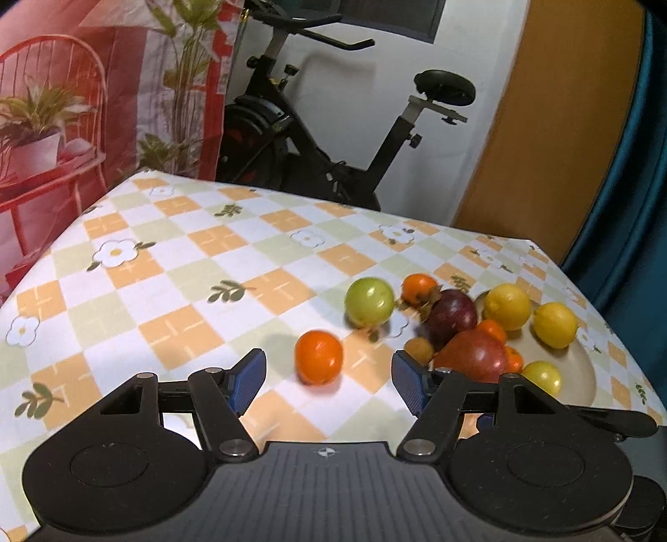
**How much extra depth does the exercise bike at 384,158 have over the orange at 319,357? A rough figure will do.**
79 centimetres

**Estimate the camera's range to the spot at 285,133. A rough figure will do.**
108 centimetres

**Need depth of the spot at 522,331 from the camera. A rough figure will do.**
34 centimetres

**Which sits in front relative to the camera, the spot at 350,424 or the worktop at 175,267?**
the spot at 350,424

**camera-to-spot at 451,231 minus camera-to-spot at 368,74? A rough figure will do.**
-54 centimetres

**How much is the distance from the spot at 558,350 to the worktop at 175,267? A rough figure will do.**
47 centimetres

